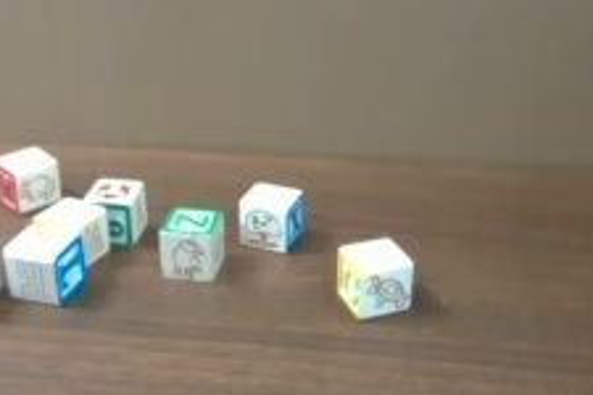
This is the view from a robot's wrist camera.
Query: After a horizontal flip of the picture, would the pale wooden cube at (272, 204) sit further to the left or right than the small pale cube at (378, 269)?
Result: right
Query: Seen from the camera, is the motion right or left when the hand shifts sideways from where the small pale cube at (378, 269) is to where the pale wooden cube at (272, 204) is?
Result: left
